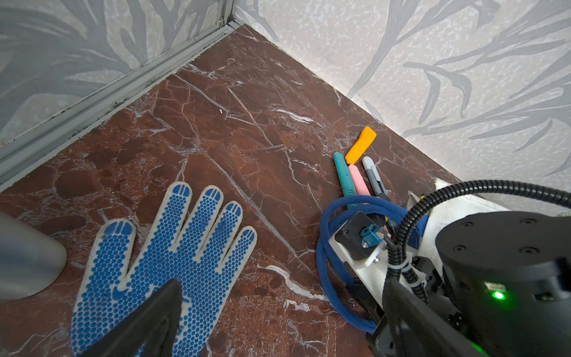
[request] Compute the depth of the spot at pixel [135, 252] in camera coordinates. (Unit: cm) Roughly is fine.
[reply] roughly 21 centimeters
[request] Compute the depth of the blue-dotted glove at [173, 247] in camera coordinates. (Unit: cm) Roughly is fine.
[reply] roughly 22 centimeters
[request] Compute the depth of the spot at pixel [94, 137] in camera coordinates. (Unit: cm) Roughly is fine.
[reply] roughly 24 centimeters
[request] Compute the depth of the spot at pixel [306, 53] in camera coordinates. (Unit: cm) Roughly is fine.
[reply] roughly 54 centimeters
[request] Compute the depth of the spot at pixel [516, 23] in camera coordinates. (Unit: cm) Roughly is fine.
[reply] roughly 39 centimeters
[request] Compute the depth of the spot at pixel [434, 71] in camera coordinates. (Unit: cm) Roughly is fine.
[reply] roughly 48 centimeters
